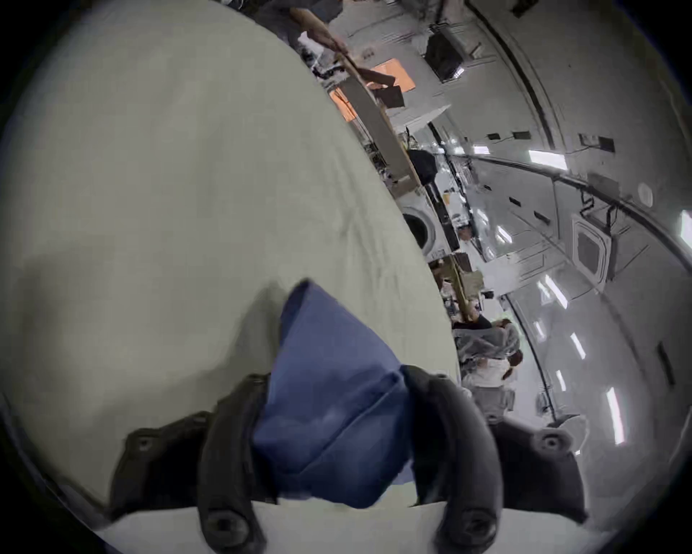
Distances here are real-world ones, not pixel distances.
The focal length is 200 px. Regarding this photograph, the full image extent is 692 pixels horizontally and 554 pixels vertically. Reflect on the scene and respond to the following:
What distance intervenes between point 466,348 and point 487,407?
2.391ft

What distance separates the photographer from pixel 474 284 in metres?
1.63

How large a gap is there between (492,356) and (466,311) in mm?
504

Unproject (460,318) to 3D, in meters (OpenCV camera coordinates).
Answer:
(1.032, 0.367, 1.658)

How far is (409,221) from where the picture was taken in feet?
4.68

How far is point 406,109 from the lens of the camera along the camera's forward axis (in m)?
4.31

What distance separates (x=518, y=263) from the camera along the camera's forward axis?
531.8 cm

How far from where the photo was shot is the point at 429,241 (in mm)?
1471

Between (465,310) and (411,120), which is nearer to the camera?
(465,310)

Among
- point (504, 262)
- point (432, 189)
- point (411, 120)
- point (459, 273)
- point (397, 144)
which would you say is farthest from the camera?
point (504, 262)

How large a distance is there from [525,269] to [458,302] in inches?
246.07

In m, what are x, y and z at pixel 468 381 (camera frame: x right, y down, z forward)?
(1.281, 1.090, 1.739)

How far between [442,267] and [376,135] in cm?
114.9

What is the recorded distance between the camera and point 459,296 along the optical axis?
65.01 inches

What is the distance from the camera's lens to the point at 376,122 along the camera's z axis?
0.94 m

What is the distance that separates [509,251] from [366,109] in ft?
25.52

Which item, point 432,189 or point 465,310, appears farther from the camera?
point 465,310

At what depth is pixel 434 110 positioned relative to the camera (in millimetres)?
4194

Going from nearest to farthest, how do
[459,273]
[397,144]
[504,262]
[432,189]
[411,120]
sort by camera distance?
[397,144], [432,189], [459,273], [411,120], [504,262]

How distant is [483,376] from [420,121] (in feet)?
23.24

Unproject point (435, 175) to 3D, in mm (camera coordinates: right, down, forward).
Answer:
(594, -682, 1186)

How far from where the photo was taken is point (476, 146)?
499.9 centimetres

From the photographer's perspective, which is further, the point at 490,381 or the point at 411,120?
the point at 411,120
